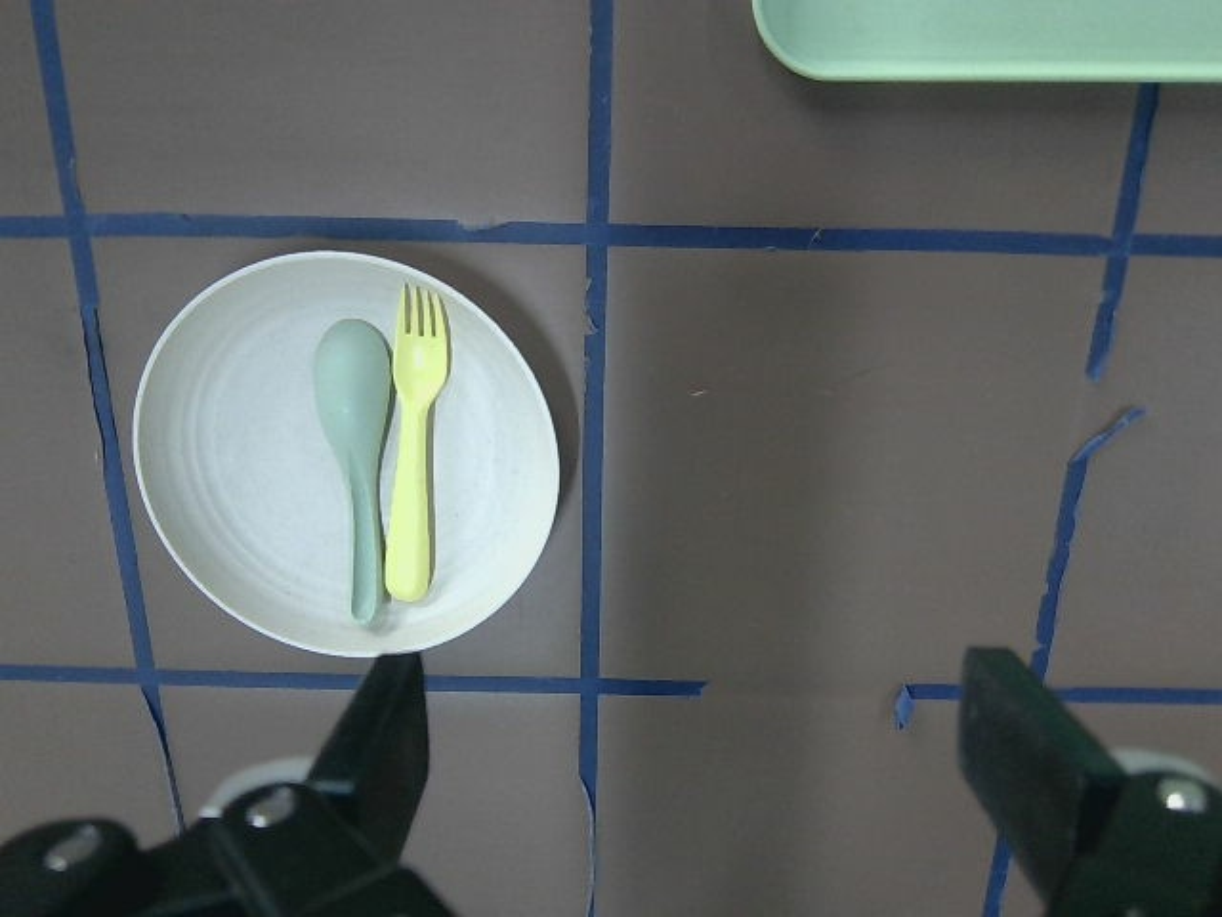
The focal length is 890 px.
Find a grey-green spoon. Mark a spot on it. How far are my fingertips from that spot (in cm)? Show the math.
Where the fingertips would meet: pixel (690, 672), depth ≈ 15.9 cm
Grey-green spoon: pixel (350, 358), depth ≈ 42.1 cm
Forward = object depth - fingertip depth = 42.1 - 15.9 = 26.2 cm
Right of the fingertips ≈ -14.2 cm
Down from the fingertips ≈ -8.4 cm
Distance = sqrt(forward^2 + right^2 + down^2) = sqrt(26.2^2 + (-14.2)^2 + (-8.4)^2) = 31.0 cm
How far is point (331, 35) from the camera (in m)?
0.384
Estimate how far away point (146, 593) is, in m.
0.467
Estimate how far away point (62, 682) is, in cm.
48.3
